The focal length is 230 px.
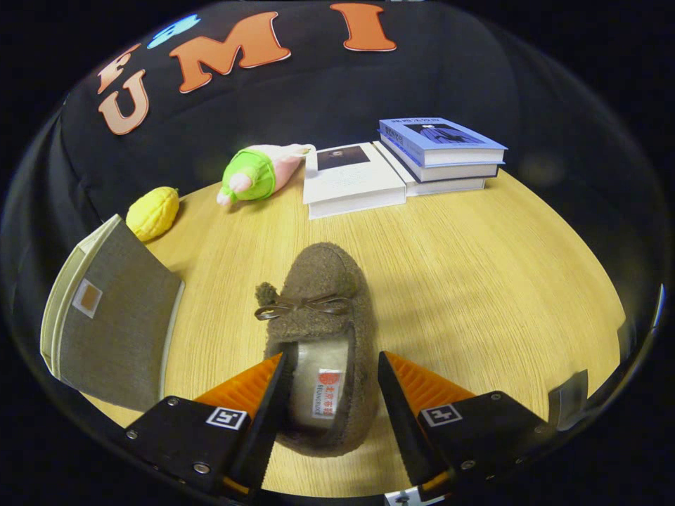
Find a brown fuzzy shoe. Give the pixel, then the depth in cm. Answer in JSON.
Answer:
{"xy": [320, 330], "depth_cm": 14.5}

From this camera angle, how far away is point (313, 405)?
11.3 centimetres

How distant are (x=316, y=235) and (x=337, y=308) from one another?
0.205 metres

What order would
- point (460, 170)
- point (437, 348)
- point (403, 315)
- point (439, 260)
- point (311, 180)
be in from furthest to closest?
point (311, 180) → point (460, 170) → point (439, 260) → point (403, 315) → point (437, 348)

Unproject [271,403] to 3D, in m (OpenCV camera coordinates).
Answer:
(-0.031, 0.083, 0.085)

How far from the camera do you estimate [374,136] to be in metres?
0.615

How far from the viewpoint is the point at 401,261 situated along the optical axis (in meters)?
0.274

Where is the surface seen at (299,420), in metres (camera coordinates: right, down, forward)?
(-0.023, 0.119, 0.105)

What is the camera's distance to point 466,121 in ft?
1.810

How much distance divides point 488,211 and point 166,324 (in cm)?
53.3

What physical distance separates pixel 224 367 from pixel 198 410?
0.630ft

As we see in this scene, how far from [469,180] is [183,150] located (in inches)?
31.28

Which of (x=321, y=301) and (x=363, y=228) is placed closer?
(x=321, y=301)

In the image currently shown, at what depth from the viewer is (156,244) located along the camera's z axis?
450 millimetres

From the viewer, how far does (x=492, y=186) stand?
35.1 centimetres

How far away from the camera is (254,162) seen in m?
0.373

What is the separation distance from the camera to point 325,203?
35.4 cm

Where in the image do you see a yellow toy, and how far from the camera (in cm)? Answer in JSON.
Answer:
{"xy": [152, 213], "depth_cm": 41.8}

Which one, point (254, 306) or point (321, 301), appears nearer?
point (321, 301)

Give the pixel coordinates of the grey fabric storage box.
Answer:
(109, 316)

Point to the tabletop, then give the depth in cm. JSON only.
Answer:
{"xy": [474, 281], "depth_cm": 22.8}
